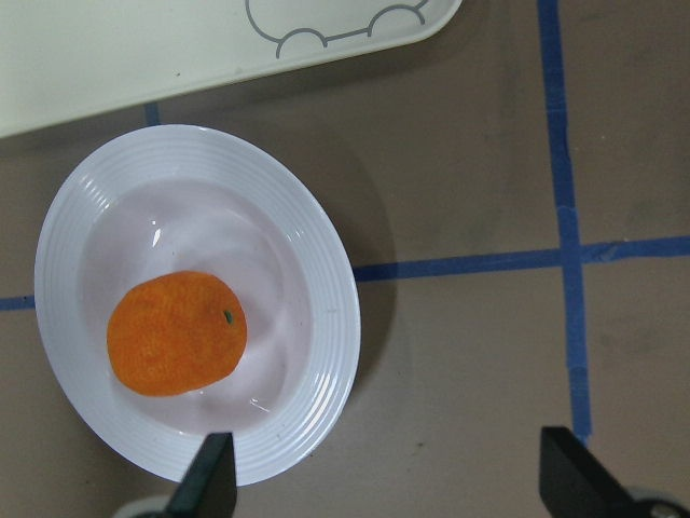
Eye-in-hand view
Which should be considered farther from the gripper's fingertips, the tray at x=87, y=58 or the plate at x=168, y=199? The tray
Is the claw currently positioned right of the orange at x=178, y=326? Yes
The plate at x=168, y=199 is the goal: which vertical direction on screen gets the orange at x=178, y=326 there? Up
